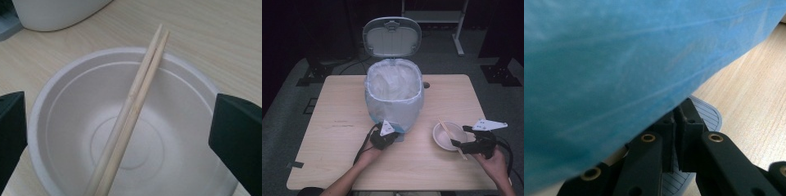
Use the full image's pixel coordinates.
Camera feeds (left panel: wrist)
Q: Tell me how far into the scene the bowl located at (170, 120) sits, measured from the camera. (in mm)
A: 202 mm
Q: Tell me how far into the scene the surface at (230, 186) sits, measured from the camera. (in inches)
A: 5.5 in
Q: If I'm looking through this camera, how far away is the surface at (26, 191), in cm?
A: 16.5 cm
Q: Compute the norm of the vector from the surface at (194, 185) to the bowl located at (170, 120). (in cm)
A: 5.7 cm
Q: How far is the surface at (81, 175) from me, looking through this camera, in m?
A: 0.175 m
